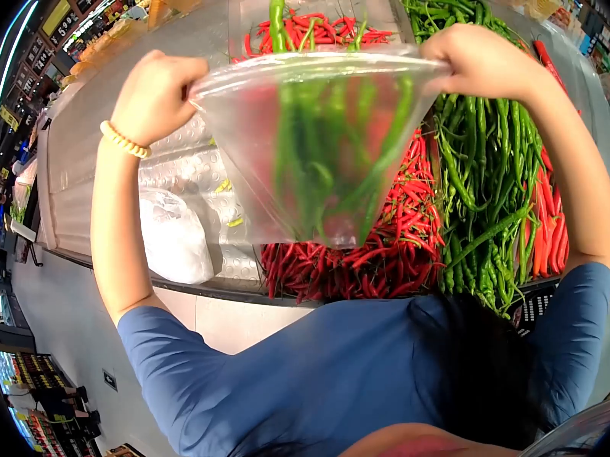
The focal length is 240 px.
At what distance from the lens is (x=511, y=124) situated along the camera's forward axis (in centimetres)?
27.7

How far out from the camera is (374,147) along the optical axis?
0.294 meters

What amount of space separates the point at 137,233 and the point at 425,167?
1.558 ft

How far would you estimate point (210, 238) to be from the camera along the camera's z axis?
54.7cm

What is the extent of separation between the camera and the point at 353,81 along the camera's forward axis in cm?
24.0

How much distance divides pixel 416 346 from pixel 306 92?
0.296 m

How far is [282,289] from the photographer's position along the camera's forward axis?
0.473m

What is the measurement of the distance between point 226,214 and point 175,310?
1491 mm

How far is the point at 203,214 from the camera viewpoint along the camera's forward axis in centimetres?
54.8

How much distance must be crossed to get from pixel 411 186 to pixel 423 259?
0.146 metres

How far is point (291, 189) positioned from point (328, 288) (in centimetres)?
21.3

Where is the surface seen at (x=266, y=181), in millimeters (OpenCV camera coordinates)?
(-53, -66, 319)

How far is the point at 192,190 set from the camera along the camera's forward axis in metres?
0.538

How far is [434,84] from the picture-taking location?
0.172 m

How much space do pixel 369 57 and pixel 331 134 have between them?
0.459ft

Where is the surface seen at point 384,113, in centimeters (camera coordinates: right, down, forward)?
(10.0, -14.6, 26.0)

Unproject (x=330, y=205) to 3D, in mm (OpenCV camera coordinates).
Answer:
(41, -36, 367)

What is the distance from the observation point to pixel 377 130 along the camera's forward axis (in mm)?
280
